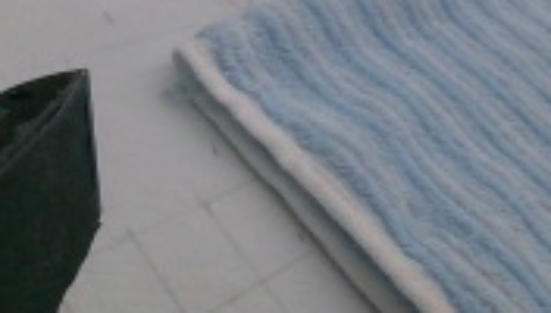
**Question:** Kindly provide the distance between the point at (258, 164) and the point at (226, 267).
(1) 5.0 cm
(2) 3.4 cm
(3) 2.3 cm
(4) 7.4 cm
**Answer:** 2

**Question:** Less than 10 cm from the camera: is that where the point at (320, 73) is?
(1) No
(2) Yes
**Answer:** 1

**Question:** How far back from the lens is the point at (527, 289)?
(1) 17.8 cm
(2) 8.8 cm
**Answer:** 1

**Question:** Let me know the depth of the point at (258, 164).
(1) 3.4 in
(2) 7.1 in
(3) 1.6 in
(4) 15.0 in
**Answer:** 2

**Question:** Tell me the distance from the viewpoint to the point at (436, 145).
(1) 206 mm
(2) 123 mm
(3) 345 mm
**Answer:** 1

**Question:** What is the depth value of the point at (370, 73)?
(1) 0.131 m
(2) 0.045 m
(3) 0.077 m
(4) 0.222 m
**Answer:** 4

